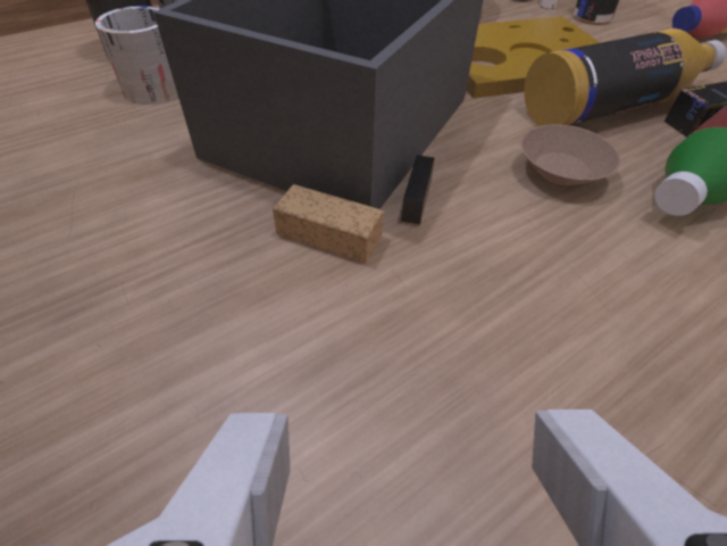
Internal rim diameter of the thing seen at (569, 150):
7.9 centimetres
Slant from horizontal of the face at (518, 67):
0 degrees
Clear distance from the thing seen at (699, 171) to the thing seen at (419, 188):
17.1 centimetres
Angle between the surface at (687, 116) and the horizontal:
90 degrees
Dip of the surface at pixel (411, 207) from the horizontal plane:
90 degrees
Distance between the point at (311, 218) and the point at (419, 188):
8.9 centimetres
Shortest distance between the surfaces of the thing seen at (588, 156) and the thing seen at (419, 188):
7.7 centimetres
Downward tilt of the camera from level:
48 degrees
